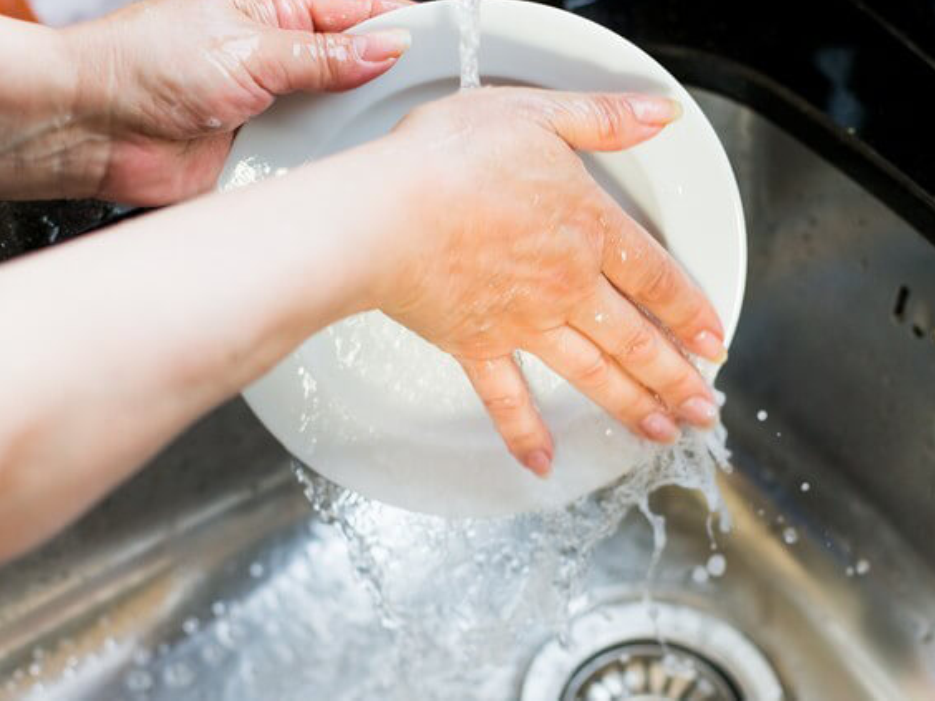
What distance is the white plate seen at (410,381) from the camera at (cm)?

Approximately 91.8 centimetres.

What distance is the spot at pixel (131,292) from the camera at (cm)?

Approximately 65.9 centimetres.

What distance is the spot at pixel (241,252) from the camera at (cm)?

Approximately 68.1 centimetres.

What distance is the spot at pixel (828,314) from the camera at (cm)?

Approximately 101.3 centimetres.

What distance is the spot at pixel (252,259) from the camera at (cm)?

Approximately 68.2 centimetres.

